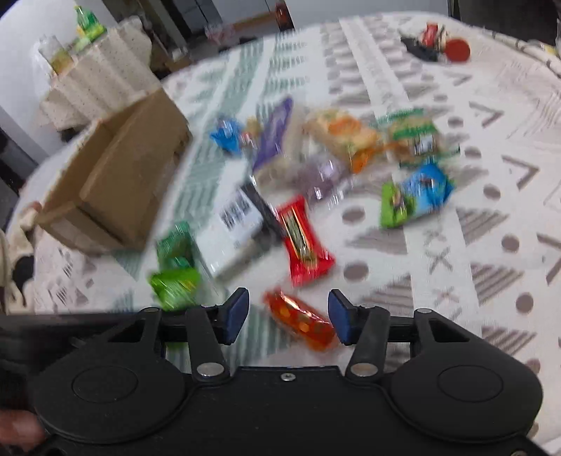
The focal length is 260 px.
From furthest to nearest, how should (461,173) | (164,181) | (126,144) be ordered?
(164,181), (126,144), (461,173)

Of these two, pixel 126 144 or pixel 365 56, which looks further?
pixel 365 56

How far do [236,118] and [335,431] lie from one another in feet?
1.207

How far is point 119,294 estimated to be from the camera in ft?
0.820

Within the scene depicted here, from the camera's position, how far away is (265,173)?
0.762ft

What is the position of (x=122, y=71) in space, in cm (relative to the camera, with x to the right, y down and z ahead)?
(-64.0, -61.5, 72.0)

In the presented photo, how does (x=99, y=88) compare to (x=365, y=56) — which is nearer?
(x=365, y=56)

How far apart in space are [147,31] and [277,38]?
2967 millimetres

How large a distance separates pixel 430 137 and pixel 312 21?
57.42 inches

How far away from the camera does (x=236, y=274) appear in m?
0.215

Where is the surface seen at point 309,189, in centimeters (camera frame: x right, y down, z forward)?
(1.8, -3.4, 21.7)

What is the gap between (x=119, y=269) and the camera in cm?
26.9

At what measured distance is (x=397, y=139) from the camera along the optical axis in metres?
0.212

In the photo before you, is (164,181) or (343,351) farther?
(164,181)

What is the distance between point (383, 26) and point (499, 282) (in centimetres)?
49.7

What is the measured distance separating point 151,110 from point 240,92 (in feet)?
0.562

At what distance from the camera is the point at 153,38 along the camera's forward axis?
2186 millimetres

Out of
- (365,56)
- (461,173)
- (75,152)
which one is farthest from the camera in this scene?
(75,152)

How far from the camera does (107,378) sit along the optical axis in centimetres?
4.3

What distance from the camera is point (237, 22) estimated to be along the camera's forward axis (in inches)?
80.57

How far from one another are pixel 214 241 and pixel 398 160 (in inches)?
6.99

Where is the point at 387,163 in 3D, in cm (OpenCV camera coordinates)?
(9.2, -6.0, 22.2)

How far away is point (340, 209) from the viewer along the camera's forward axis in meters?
0.213
